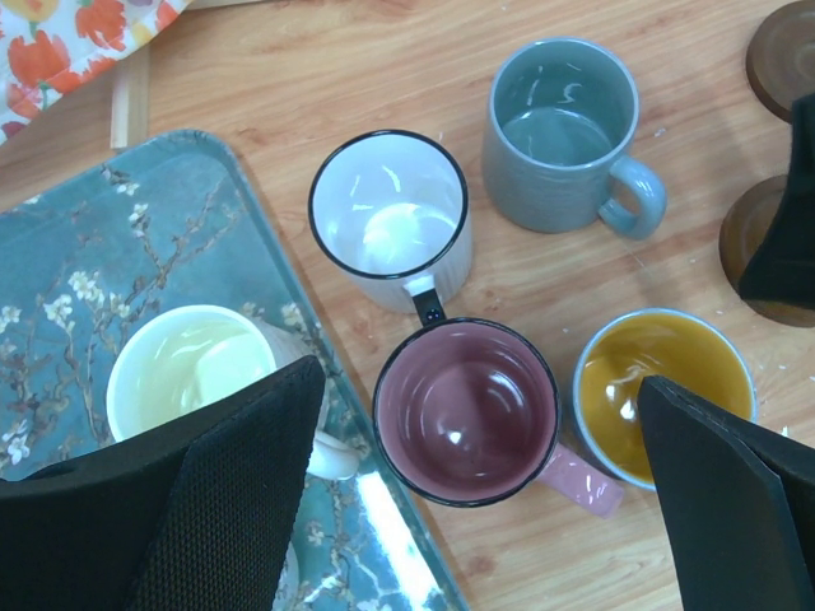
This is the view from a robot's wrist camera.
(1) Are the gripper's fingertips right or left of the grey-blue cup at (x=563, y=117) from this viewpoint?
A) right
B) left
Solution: B) left
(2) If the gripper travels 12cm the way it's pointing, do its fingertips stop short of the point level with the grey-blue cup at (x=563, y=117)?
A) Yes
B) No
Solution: A) Yes
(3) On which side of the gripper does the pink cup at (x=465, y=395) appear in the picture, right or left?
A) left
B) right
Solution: A) left
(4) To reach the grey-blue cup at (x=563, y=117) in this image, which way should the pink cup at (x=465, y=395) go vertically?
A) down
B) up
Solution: B) up
